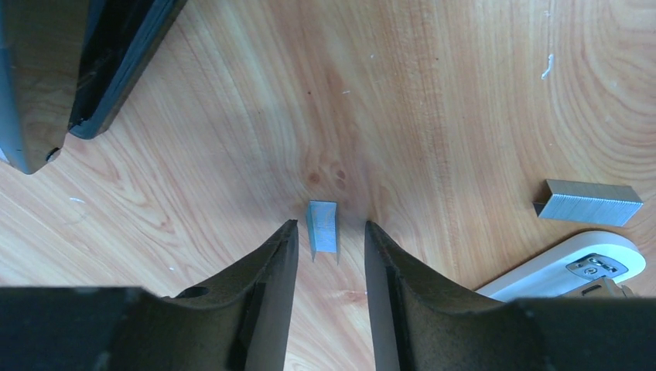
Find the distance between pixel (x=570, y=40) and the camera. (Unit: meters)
approx. 0.087 m
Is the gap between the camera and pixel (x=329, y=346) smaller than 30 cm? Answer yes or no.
yes
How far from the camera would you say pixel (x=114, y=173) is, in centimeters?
approx. 15.1 cm
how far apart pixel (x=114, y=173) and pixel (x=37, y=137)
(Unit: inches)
approx. 2.6 in
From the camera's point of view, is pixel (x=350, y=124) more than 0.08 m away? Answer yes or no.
yes
